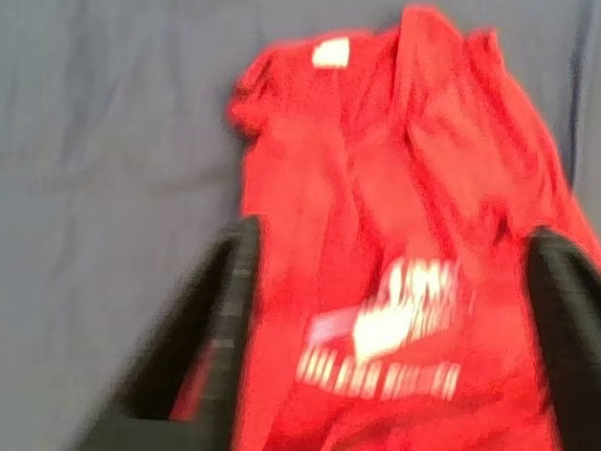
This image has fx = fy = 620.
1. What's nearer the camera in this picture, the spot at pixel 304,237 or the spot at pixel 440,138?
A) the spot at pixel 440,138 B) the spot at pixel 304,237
B
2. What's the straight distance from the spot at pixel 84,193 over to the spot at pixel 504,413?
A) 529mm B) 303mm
B
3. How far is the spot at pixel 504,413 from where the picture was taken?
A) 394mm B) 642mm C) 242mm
A
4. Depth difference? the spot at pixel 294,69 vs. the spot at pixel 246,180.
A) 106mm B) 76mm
B
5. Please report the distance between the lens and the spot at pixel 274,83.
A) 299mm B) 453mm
B
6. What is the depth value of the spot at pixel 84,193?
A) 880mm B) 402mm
B
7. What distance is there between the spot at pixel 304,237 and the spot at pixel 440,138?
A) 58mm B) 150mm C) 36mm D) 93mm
B
